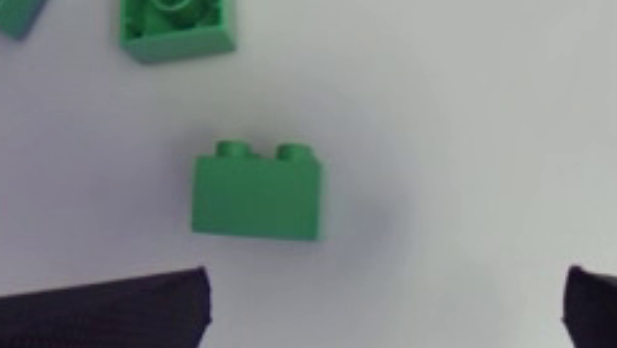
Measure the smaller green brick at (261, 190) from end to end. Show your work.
True span ≈ 3.1 cm
Opposite edges: (193, 187), (318, 193)
Apparent span = √((318 − 193)² + (193 − 187)²) = 125 px
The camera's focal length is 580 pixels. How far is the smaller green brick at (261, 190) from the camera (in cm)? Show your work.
Depth = focal length × true span ÷ apparent span = 580 × 3.1 ÷ 125 = 14.4 cm
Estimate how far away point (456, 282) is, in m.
0.166
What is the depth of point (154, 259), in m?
0.162
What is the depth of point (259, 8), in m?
0.178
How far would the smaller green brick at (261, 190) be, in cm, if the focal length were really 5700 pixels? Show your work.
Depth = focal length × true span ÷ apparent span = 5700 × 3.1 ÷ 125 = 141.4 cm
